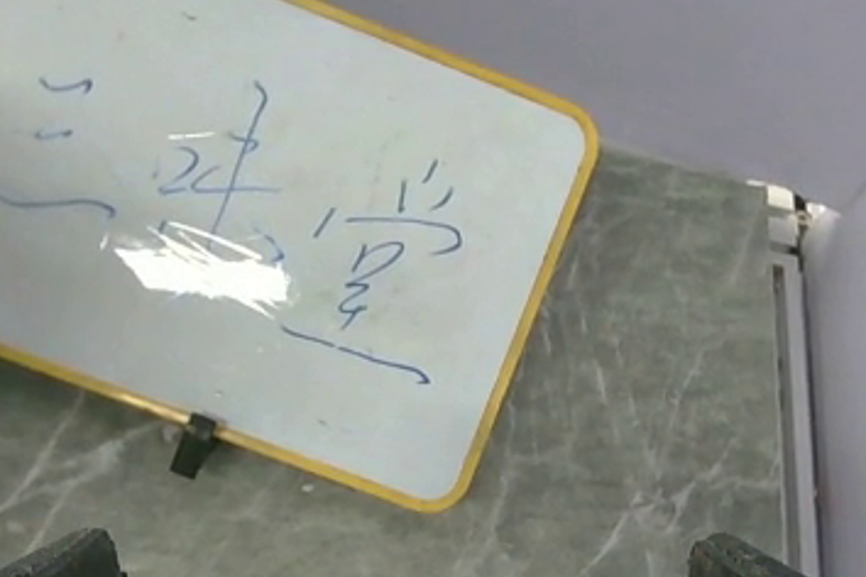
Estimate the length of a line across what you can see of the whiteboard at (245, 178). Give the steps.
Physical size ≈ 21.0 cm
Edges: (157, 412), (314, 0)
Size in pixels = sqrt((314 - 157)^2 + (412 - 0)^2) = 441 px
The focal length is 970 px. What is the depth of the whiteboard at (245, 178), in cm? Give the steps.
Depth = focal length * physical size / size in pixels = 970 * 21.0 / 441 = 46.2 cm
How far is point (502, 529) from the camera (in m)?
0.508
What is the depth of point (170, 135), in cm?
45.7
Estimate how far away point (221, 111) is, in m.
0.456
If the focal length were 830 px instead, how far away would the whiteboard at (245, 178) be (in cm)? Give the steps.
Depth = focal length * physical size / size in pixels = 830 * 21.0 / 441 = 39.5 cm
